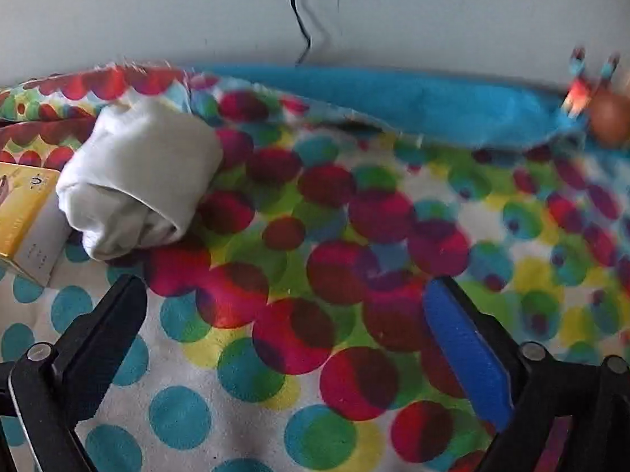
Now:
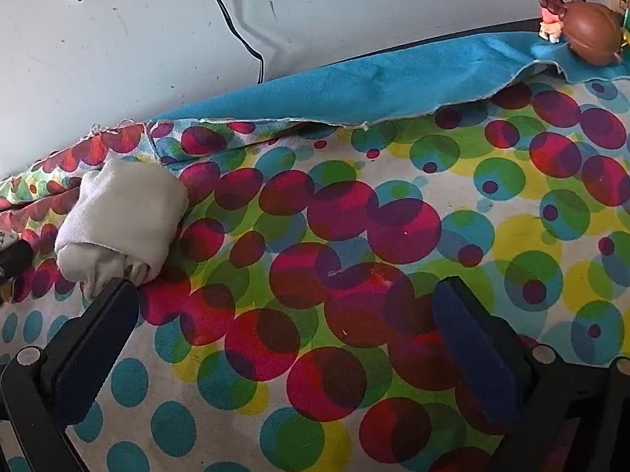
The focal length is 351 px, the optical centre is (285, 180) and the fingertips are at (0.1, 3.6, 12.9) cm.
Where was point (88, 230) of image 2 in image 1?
[116, 173]
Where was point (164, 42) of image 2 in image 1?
out of view
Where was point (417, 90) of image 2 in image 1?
[456, 121]
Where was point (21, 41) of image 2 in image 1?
out of view
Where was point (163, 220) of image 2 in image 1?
[199, 182]
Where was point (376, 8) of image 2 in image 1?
[432, 32]
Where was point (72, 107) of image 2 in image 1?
[88, 31]
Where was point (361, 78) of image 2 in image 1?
[405, 93]
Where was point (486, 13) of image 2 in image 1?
[524, 68]
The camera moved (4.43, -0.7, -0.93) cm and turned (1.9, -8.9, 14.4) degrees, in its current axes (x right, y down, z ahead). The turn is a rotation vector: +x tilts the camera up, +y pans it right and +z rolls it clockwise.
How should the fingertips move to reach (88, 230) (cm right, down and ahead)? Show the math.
Same point in image 1: (116, 173)
Lens distortion: too large to triangulate
Estimated depth ≈ 13.4 cm
Right of the camera ≈ -8.5 cm
Down from the camera ≈ 2.2 cm
Offset = (right, down, depth) − fingertips = (-8.5, 2.2, 13.4) − (0.1, 3.6, 12.9) = (-8.6, -1.4, 0.5) cm
Between the fingers? no
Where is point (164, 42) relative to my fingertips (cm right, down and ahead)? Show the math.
Same point in image 1: out of view, so can't triangulate
Estimated depth ≈ 21.9 cm
Right of the camera ≈ -8.4 cm
Down from the camera ≈ -9.6 cm
Offset = (right, down, depth) − fingertips = (-8.4, -9.6, 21.9) − (0.1, 3.6, 12.9) = (-8.5, -13.2, 9.0) cm
Between the fingers? no
